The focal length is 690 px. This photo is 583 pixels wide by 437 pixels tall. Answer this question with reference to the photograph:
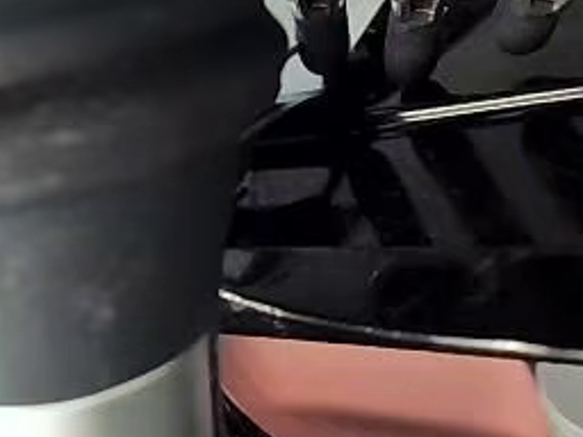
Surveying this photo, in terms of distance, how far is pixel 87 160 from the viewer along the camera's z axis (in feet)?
0.183

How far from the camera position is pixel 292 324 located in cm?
11.4

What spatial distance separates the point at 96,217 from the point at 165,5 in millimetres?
18

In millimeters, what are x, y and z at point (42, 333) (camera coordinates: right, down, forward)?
(-23, 10, 63)

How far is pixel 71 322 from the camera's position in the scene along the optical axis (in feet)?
0.206

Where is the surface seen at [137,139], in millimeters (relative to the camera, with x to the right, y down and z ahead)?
(-13, -7, 57)

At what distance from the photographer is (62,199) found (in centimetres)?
5.6

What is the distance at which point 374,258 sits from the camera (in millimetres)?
114

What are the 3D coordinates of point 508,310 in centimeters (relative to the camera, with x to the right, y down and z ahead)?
(2.9, 1.2, 9.5)

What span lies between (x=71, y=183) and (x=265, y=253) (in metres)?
0.066

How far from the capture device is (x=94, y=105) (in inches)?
2.15

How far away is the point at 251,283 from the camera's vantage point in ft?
0.382

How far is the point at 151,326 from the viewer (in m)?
0.066

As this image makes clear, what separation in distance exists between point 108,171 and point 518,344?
0.200 ft

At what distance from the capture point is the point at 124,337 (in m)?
0.065
